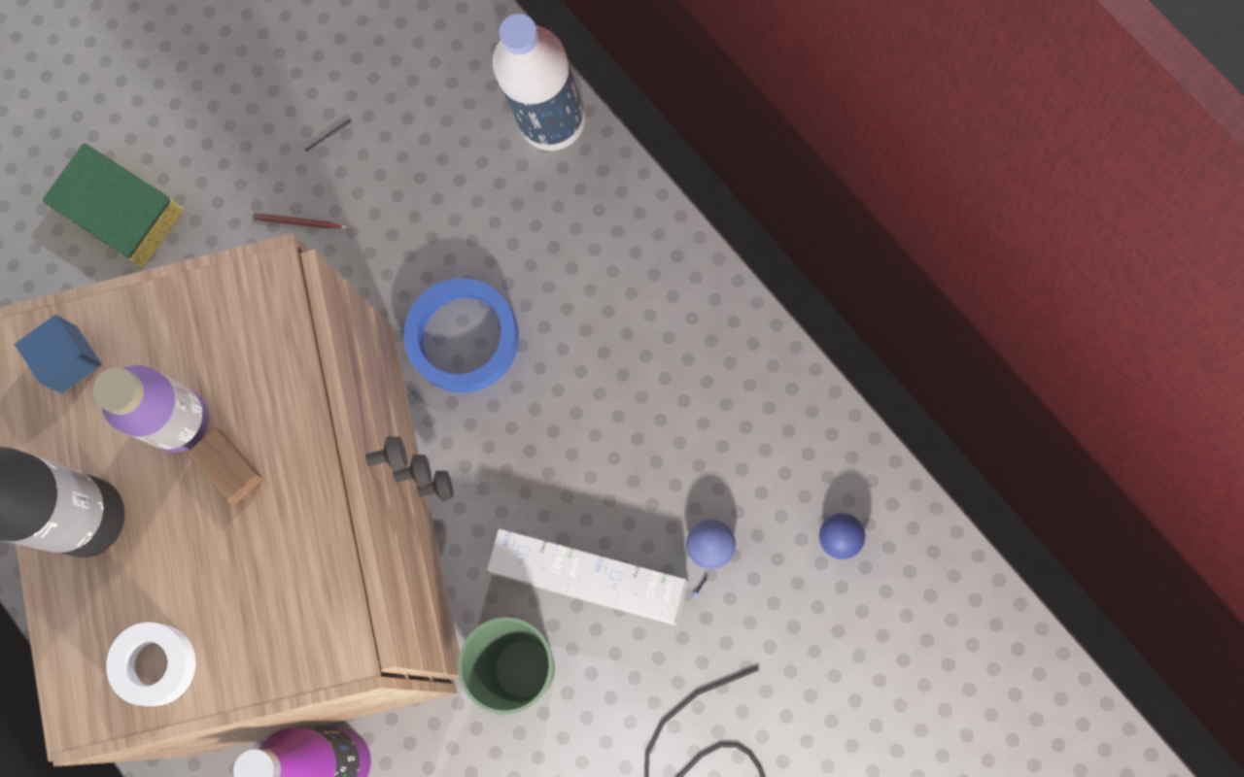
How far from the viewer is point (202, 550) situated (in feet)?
3.951

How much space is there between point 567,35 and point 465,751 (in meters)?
1.111

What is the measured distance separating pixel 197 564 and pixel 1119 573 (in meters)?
1.031

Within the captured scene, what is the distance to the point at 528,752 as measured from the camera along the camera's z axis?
1425 millimetres

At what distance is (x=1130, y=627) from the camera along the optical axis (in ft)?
6.332

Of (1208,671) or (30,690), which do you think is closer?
(1208,671)

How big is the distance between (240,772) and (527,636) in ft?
0.951

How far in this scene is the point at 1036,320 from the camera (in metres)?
1.400

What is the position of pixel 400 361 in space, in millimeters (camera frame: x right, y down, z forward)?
(-201, -24, 1504)

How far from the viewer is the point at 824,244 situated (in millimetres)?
1892

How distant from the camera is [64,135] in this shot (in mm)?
1580

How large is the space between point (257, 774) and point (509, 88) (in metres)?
0.591

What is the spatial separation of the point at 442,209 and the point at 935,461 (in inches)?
31.74

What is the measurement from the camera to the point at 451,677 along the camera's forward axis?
1.411 metres

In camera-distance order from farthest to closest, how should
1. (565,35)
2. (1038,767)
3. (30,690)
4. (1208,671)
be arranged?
(565,35)
(30,690)
(1208,671)
(1038,767)

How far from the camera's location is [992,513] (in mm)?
2035

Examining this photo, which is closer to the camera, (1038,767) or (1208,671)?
(1038,767)

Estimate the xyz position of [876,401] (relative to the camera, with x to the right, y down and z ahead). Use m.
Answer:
(0.319, 0.016, 2.076)

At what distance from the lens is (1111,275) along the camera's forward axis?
3.839ft

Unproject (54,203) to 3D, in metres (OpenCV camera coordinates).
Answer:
(-0.523, -0.171, 1.526)

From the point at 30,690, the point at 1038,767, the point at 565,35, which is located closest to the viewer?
the point at 1038,767

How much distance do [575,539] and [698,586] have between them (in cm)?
11.5

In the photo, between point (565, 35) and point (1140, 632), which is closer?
point (1140, 632)
